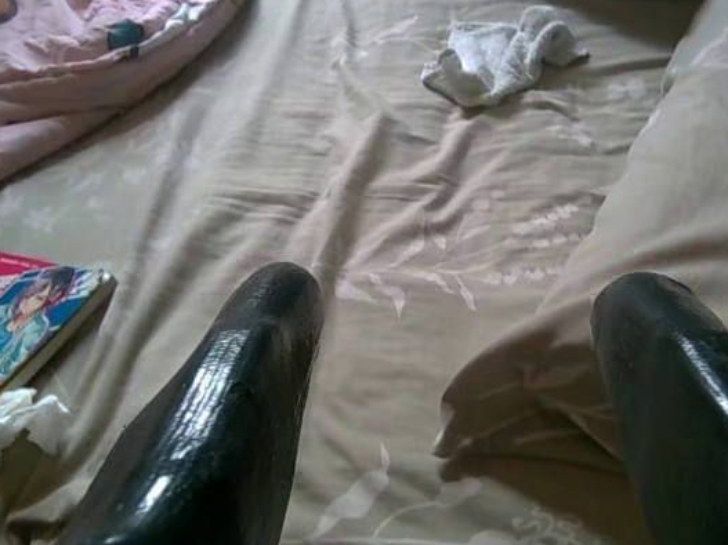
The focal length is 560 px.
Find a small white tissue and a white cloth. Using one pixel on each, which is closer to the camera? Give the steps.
Small white tissue: at (13, 414), depth ≈ 38.6 cm
White cloth: at (491, 60), depth ≈ 63.3 cm
Comparison: 38.6 < 63.3
Closer: small white tissue
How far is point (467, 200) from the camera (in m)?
0.524
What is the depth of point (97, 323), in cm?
46.5
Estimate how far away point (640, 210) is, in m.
0.359
